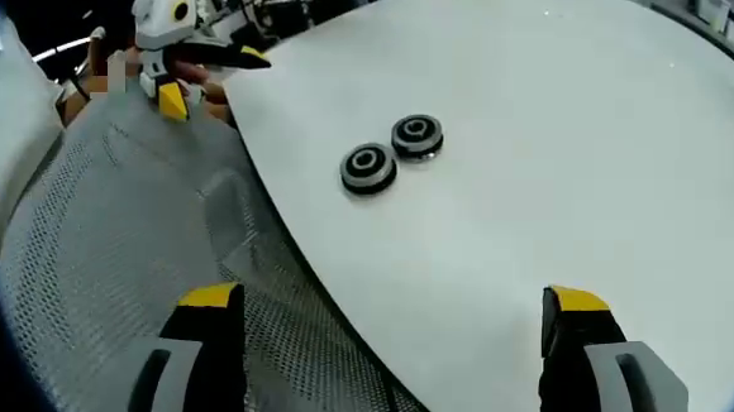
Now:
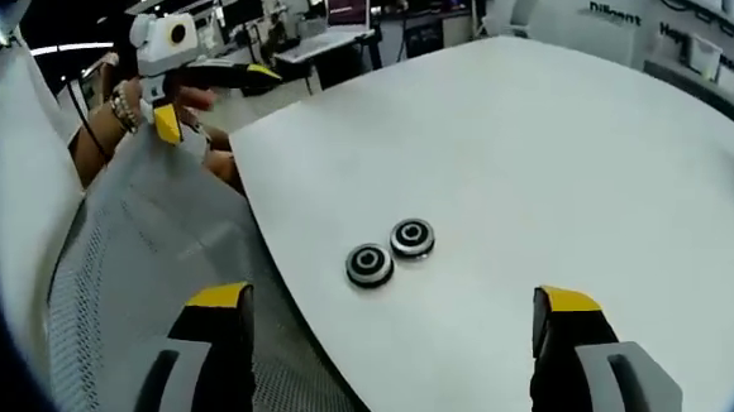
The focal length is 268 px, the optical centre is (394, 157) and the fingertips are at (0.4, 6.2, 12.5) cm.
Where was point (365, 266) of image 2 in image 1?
[361, 167]
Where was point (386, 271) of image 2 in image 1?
[386, 172]
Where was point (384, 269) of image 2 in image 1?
[384, 170]
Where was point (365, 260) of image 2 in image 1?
[361, 161]
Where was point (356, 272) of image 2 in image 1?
[351, 175]
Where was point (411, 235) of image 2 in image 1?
[415, 130]
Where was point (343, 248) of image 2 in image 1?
[338, 153]
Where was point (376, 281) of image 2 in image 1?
[375, 184]
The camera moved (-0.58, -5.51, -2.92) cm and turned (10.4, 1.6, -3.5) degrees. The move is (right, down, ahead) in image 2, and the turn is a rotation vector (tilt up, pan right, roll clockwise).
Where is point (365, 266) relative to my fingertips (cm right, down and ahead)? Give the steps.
Same point in image 1: (361, 167)
Lens distortion: too large to triangulate
Estimated depth ≈ 22.3 cm
Right of the camera ≈ -2.6 cm
Down from the camera ≈ 9.7 cm
Offset = (right, down, depth) − fingertips = (-2.6, 9.7, 22.3) − (0.4, 6.2, 12.5) = (-3.0, 3.5, 9.8) cm
Between the fingers? no
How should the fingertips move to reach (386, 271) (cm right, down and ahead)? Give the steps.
Same point in image 1: (386, 172)
Lens distortion: too large to triangulate
Estimated depth ≈ 22.0 cm
Right of the camera ≈ -0.7 cm
Down from the camera ≈ 10.0 cm
Offset = (right, down, depth) − fingertips = (-0.7, 10.0, 22.0) − (0.4, 6.2, 12.5) = (-1.1, 3.8, 9.5) cm
Between the fingers? no
